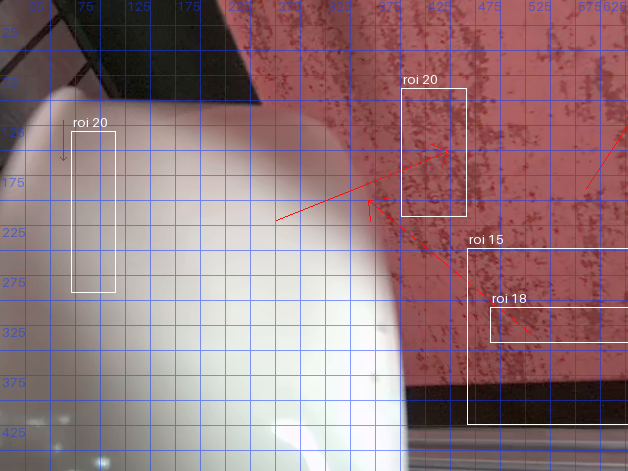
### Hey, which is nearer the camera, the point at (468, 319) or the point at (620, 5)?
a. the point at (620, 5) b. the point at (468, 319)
a.

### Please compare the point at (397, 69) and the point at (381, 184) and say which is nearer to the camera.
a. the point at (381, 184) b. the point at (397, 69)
b.

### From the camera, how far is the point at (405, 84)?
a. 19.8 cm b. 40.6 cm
b.

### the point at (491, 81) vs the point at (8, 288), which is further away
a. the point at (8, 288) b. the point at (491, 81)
b.

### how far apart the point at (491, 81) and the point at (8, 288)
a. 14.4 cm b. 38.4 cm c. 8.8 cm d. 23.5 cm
b.

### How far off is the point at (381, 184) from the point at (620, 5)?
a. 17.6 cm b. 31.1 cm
a.

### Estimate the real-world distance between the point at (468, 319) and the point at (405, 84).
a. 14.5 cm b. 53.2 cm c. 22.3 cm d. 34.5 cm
c.

